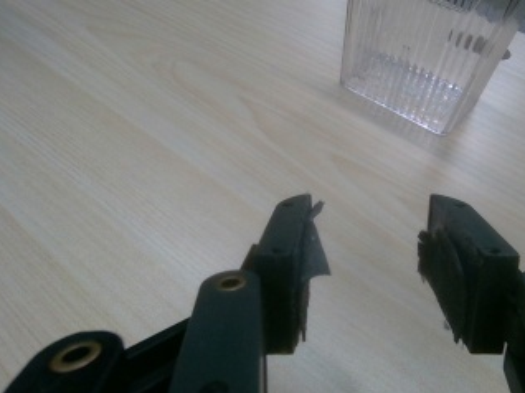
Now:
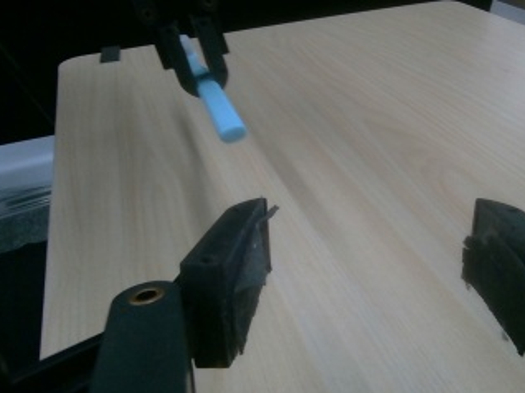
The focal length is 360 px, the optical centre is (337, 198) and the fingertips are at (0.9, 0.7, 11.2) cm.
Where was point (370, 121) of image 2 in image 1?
[94, 27]
